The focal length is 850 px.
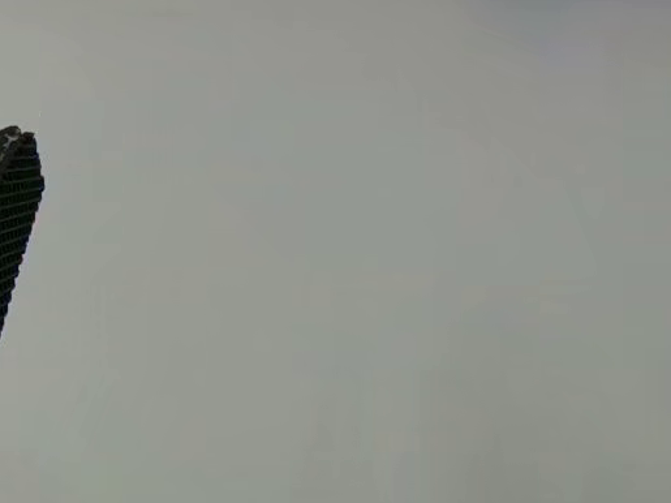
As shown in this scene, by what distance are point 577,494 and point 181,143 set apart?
212mm

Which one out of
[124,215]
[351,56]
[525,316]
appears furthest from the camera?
[351,56]

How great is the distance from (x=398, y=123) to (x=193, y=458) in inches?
7.57

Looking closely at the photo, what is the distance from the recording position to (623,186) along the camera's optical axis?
1.191ft

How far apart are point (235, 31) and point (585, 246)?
0.708ft

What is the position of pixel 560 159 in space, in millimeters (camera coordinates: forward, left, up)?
(375, -98, 41)

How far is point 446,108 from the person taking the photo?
399mm

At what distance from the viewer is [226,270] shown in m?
0.31

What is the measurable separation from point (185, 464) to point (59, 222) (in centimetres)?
12.1

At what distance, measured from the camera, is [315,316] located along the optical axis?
0.30 m

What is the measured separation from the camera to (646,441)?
0.27 metres

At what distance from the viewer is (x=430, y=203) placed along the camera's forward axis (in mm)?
347

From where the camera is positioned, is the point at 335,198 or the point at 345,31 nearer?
the point at 335,198

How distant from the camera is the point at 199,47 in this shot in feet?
1.40

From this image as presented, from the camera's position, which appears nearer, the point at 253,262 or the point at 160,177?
the point at 253,262

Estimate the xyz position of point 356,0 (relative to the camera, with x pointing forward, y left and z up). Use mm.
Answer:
(475, -11, 143)

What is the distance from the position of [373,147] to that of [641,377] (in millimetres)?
147

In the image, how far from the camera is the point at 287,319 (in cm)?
29.7

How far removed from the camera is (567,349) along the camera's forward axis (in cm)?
29.5

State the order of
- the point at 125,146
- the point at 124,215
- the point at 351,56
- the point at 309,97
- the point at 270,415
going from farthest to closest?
the point at 351,56 > the point at 309,97 > the point at 125,146 > the point at 124,215 > the point at 270,415

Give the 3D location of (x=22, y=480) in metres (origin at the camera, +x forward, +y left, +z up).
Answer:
(0.245, 0.090, -0.065)

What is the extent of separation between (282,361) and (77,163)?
136 millimetres
